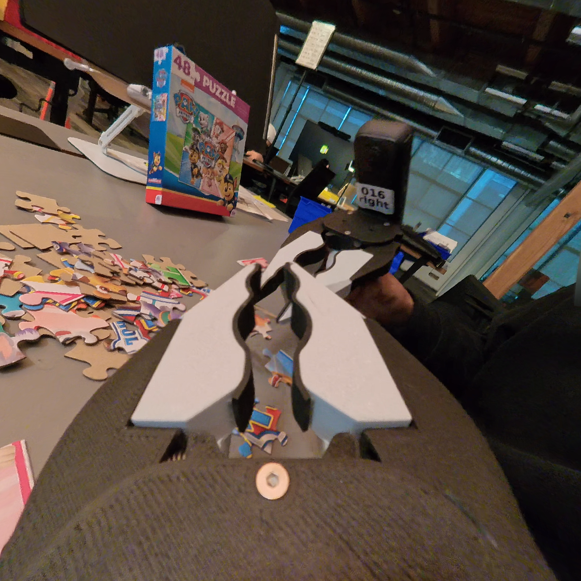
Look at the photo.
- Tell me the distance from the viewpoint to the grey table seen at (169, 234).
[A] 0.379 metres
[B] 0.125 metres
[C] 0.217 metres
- [A] 0.379 metres
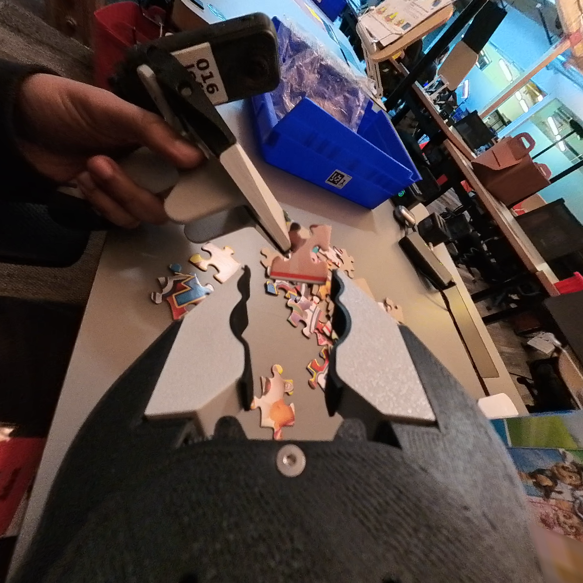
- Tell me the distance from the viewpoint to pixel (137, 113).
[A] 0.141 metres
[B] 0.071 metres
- [A] 0.141 metres
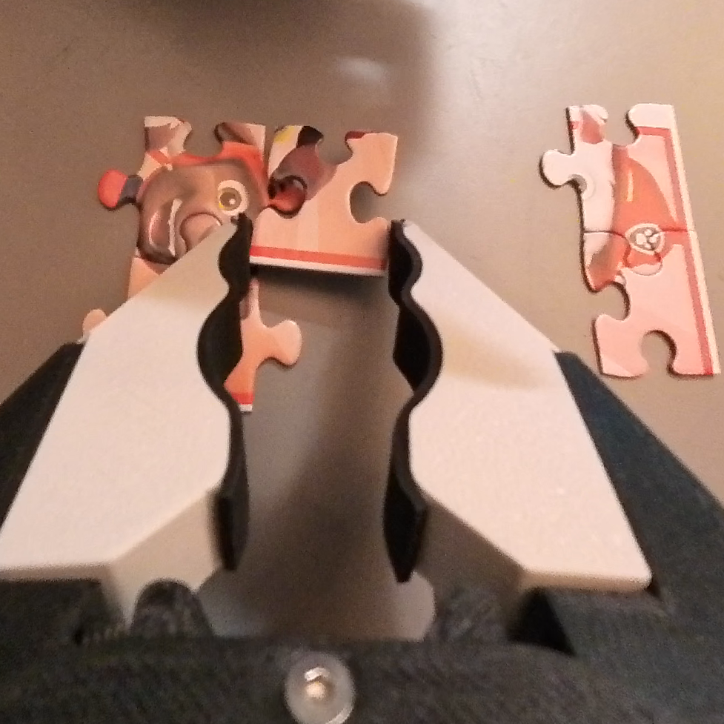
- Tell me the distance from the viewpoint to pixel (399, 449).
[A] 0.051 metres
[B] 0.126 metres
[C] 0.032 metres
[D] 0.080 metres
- [D] 0.080 metres
